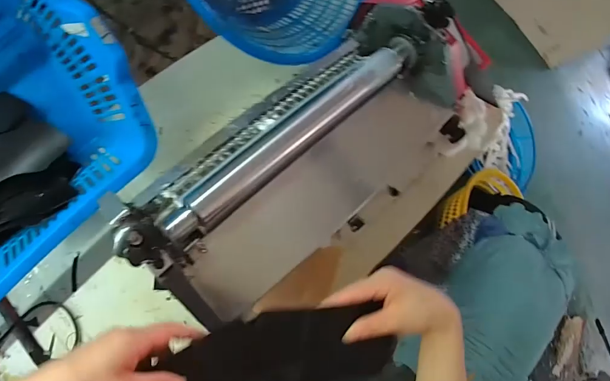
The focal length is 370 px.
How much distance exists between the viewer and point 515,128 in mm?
1607

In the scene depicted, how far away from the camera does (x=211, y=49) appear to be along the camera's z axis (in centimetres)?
71.7

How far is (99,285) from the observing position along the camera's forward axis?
1.760 feet

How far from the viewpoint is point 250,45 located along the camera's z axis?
61.8cm

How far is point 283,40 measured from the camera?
72.1 centimetres

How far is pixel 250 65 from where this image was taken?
741mm

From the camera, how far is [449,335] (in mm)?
358

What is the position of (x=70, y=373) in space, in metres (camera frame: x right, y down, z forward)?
(-0.165, 0.130, 0.205)

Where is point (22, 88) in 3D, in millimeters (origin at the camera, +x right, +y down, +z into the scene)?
(-444, -202, 478)

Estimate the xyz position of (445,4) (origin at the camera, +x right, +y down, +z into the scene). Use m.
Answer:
(0.222, -0.273, 0.470)

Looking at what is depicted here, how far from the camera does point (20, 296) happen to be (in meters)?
0.49

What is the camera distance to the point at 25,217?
0.45m
